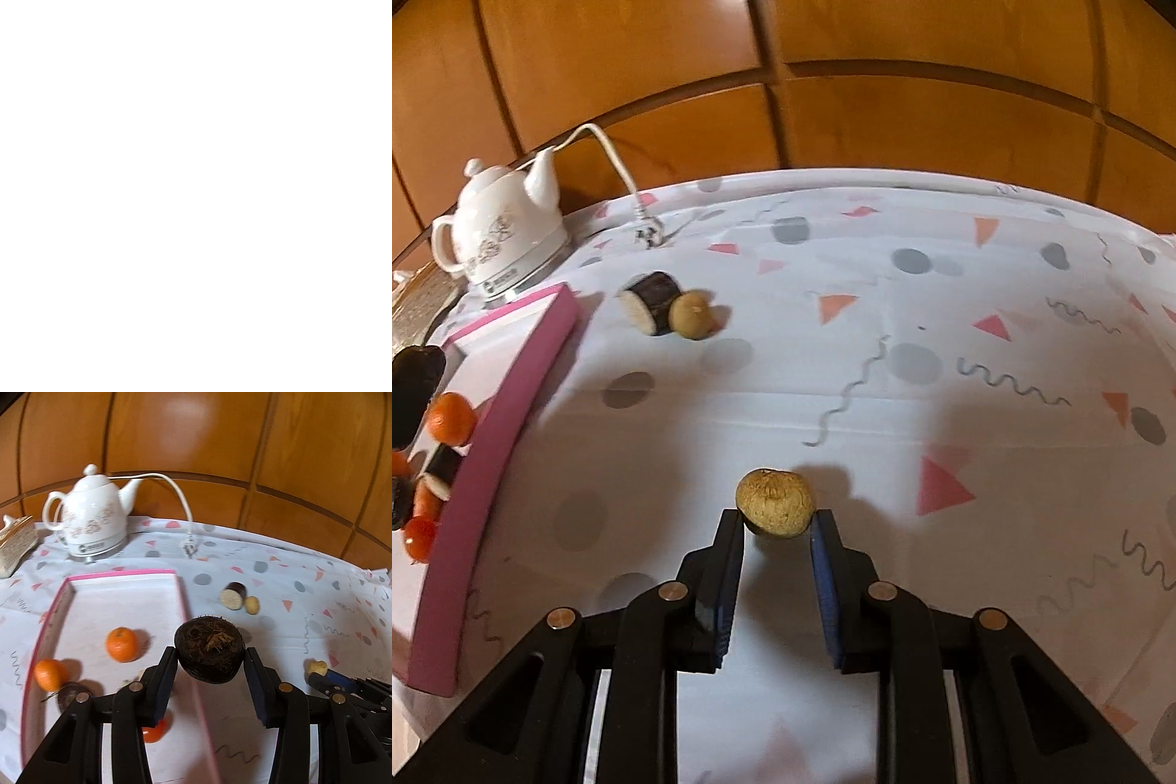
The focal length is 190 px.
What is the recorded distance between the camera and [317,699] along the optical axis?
2.44 inches

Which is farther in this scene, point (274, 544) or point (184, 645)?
point (274, 544)

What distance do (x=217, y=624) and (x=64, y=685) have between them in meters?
0.168

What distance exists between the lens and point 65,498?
0.283 meters

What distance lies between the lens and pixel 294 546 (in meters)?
0.484

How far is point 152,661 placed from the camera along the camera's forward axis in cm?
19.4

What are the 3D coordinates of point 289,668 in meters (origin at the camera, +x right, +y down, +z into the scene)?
(0.122, 0.106, 0.205)

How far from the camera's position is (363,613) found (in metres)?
0.331

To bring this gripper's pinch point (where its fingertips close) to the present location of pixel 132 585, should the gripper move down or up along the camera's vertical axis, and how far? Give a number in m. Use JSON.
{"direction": "up", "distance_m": 0.049}

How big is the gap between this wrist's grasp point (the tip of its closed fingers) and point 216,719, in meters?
0.089

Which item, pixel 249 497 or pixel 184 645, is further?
pixel 249 497

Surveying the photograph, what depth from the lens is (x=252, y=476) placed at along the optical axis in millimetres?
386

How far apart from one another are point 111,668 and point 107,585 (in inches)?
5.59

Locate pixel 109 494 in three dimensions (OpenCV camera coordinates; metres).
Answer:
(-0.174, -0.189, 0.308)

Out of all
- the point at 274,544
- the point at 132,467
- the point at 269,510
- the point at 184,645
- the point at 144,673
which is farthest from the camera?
the point at 274,544

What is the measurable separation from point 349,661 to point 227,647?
0.920ft

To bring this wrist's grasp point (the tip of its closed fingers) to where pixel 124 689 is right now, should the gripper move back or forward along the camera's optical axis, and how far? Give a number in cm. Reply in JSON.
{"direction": "back", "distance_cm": 5.3}

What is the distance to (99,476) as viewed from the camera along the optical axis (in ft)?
0.963

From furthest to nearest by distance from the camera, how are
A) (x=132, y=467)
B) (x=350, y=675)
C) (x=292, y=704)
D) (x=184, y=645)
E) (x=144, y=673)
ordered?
(x=132, y=467) → (x=350, y=675) → (x=184, y=645) → (x=144, y=673) → (x=292, y=704)

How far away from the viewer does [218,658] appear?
0.107 m

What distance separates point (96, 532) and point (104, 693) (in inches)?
11.32

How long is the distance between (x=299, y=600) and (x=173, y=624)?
252 millimetres

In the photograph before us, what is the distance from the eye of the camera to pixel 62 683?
0.133 m

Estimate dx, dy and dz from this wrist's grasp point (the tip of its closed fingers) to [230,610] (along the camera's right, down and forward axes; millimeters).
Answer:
(42, -11, 149)

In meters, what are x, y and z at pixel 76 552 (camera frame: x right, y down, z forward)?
(-0.252, -0.080, 0.329)

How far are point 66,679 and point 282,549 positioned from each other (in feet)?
1.753

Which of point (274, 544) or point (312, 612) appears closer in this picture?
point (312, 612)
